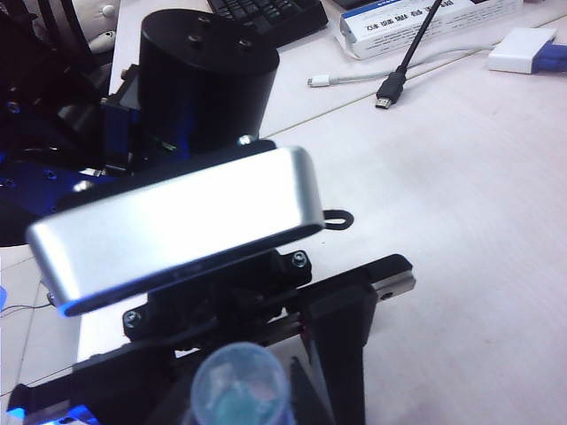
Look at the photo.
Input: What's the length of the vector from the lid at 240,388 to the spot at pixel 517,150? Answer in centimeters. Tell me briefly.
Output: roughly 29.2 centimeters
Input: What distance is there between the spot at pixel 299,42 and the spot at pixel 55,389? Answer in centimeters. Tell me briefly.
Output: Around 49.5 centimeters, point to point.
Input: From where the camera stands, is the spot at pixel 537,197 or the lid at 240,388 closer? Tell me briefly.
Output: It's the lid at 240,388.
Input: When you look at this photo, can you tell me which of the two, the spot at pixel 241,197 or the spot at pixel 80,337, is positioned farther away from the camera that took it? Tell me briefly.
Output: Farther: the spot at pixel 80,337
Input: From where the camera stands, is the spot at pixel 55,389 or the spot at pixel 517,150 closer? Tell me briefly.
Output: The spot at pixel 55,389, by the look of it.
